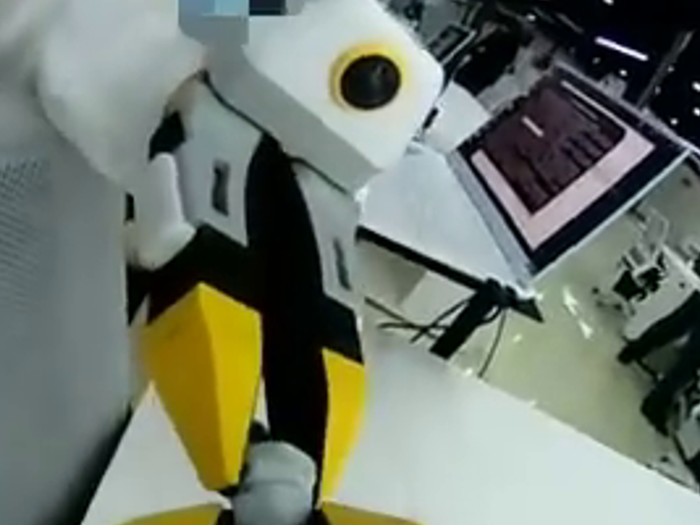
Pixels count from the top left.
Taking depth into account, what's the distance between the point at x=465, y=505 and the point at x=696, y=465?
Answer: about 298.7 centimetres
What is the depth value of the point at x=465, y=505?
Answer: about 49.6 centimetres
Which is farther from the spot the photo was taken from, the point at x=224, y=342 or the point at x=370, y=198?
Answer: the point at x=370, y=198
For this photo, is the point at x=696, y=465 or the point at x=386, y=334 closer to the camera?
Answer: the point at x=386, y=334
Find the distance between the point at x=318, y=119 and the camera.
Answer: about 18.9 centimetres
How far away from the viewer does the point at x=363, y=232 sit?
Answer: about 51.6 centimetres
need distance the point at x=370, y=198 to the point at x=318, y=119
Answer: about 38.0 centimetres
How far is it from the point at x=224, y=342 over to the point at x=363, y=232?
Answer: about 39.2 centimetres
